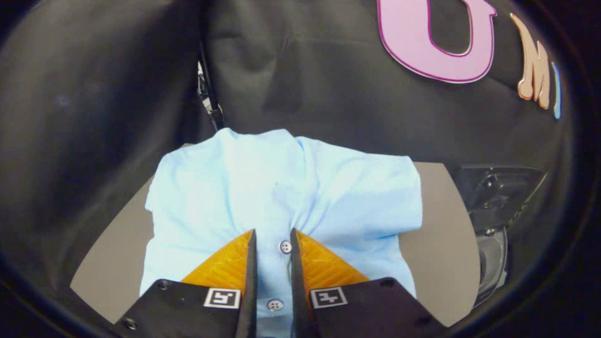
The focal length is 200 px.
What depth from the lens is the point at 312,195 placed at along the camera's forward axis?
16.1 cm

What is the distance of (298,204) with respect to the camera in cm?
15.6

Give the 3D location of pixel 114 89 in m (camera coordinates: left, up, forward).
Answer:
(0.229, 0.110, 0.153)

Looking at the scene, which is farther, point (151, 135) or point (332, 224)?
point (151, 135)

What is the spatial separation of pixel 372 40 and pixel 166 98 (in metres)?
0.373

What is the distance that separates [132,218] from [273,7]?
0.422m

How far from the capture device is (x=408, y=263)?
0.121 metres

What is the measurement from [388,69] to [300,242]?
37.5 cm

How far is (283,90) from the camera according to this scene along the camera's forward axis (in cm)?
37.4

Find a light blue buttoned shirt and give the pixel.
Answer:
[249, 190]

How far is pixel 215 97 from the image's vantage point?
368 millimetres

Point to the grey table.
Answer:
(115, 259)

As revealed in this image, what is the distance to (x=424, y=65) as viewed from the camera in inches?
11.52

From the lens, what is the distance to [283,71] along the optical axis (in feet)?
1.133

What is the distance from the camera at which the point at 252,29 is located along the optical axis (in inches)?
10.91

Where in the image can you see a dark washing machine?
[493,203]

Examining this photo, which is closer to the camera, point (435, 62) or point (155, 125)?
point (155, 125)

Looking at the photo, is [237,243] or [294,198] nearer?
[237,243]

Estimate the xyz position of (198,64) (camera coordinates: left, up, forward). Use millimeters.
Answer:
(182, 217, 292)

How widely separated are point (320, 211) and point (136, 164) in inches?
10.03
